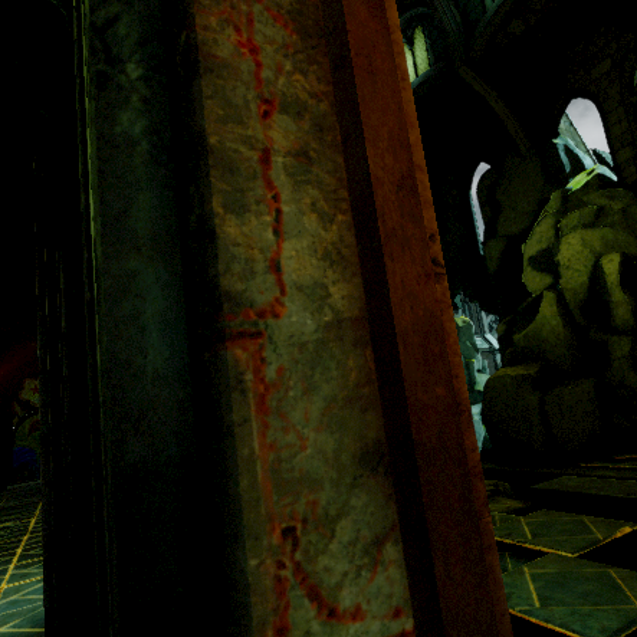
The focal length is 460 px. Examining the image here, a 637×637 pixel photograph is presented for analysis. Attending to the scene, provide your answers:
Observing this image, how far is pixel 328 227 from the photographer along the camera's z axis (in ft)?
2.27

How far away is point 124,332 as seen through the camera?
28.0 inches

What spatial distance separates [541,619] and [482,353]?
35827mm

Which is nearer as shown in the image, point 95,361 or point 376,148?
point 376,148

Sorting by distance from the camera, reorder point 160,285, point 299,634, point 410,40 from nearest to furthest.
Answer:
1. point 299,634
2. point 160,285
3. point 410,40

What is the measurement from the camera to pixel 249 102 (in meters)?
0.68

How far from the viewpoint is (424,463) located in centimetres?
80

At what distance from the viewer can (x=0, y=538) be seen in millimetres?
7326

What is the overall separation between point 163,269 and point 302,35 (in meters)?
0.44

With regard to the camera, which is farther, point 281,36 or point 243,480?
point 281,36

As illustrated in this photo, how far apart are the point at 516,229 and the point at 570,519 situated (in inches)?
585

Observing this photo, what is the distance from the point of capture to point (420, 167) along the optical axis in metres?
1.16

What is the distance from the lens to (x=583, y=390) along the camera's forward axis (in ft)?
42.4

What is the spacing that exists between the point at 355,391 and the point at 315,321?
11 cm

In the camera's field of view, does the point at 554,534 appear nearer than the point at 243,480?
No

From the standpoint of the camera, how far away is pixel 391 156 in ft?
3.07

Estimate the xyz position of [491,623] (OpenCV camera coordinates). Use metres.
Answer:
(0.30, 0.53, 0.79)

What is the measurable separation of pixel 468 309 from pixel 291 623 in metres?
40.3

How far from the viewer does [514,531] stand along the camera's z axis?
190 inches

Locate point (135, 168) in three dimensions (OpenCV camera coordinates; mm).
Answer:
(-294, -242, 750)

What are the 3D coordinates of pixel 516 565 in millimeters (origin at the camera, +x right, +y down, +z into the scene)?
(1823, 2269, 4173)

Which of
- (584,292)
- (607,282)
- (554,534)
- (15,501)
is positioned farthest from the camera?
(584,292)

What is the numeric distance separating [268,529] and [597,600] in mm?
3680
